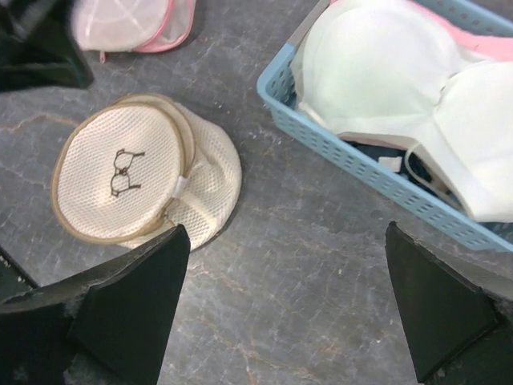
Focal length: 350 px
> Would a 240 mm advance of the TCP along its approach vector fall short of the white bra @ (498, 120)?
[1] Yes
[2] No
2
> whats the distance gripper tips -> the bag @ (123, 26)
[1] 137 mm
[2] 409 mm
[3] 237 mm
2
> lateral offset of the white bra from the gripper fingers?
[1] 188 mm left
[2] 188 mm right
2
